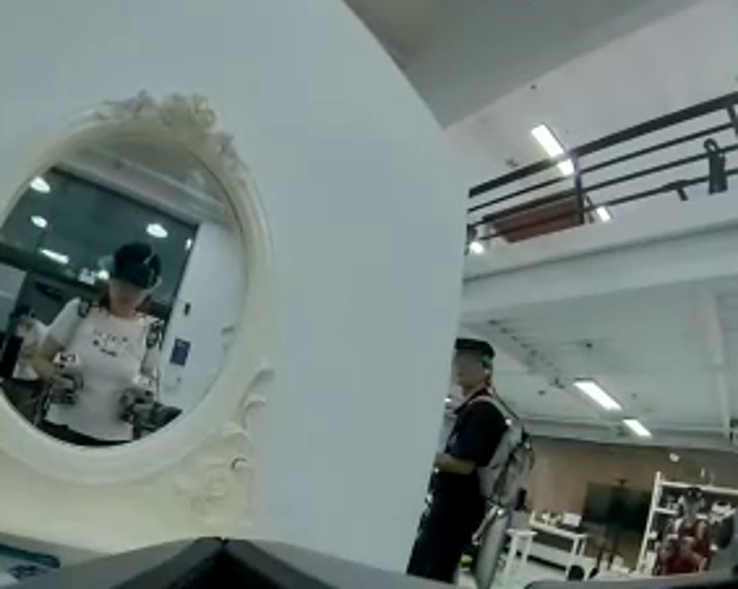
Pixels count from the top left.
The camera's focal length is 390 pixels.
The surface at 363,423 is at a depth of eight hundred ninety-one millimetres.
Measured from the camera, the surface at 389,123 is one thousand one hundred forty-seven millimetres away.
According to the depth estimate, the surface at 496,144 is five thousand eight hundred ten millimetres from the camera.
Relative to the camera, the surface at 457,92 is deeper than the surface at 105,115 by four thousand eight hundred twenty-one millimetres.
